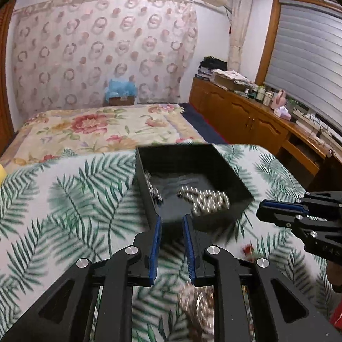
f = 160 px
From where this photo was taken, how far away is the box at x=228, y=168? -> 22.9 cm
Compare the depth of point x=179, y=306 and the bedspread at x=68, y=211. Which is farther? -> The bedspread at x=68, y=211
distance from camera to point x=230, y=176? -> 22.5 cm
